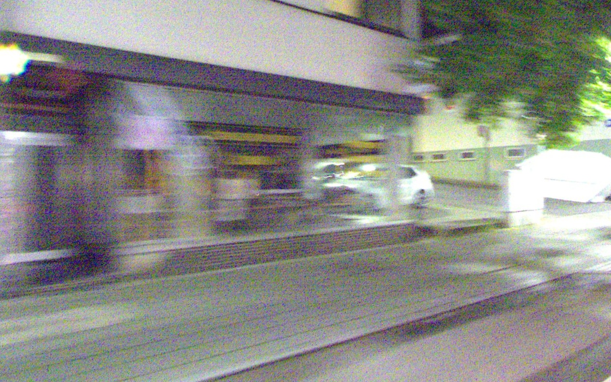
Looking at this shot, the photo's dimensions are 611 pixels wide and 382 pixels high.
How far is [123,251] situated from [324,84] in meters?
4.32

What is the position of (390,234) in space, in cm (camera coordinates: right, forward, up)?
(179, 1008, -87)

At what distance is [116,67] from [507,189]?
10.1 metres

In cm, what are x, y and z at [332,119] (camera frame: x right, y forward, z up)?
(51, 913, 130)

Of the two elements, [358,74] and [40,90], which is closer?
[40,90]

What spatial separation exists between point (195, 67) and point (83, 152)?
2.65m

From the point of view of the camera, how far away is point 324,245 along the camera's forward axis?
8921mm

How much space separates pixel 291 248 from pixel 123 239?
2890 mm

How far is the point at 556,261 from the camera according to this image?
8261mm

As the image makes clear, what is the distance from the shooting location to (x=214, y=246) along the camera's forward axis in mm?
7540

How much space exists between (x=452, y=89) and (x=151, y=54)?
21.8 ft

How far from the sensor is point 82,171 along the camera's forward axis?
8.26 meters

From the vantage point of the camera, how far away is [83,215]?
8221 millimetres

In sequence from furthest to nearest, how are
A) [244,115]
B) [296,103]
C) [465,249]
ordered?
1. [465,249]
2. [296,103]
3. [244,115]

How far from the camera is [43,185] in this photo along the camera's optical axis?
26.9 ft

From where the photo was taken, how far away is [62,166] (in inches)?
329

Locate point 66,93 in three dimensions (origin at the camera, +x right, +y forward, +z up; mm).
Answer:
(-3843, 7867, 1522)

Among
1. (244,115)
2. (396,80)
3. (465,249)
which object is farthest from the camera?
(396,80)

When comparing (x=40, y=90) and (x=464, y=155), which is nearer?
(x=40, y=90)

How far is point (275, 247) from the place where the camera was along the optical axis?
324 inches

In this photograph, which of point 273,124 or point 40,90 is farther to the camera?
point 273,124

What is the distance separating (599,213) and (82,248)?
15230 mm

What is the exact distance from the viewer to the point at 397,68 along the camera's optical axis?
8.91 m
